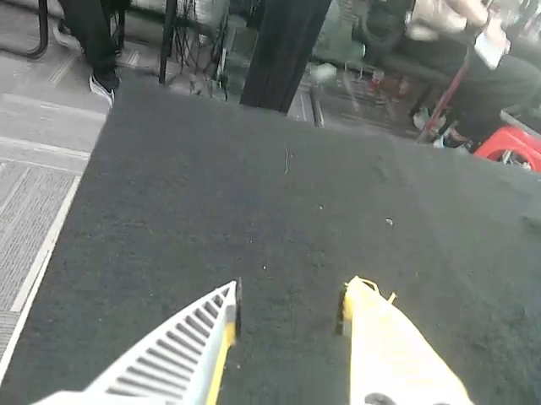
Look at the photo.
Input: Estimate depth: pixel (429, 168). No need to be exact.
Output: 390 mm
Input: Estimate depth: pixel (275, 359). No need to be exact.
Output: 218 mm
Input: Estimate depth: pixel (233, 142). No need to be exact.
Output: 334 mm
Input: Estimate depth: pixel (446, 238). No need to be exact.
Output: 325 mm
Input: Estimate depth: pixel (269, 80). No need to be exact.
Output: 1142 mm
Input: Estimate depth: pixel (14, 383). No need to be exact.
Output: 178 mm
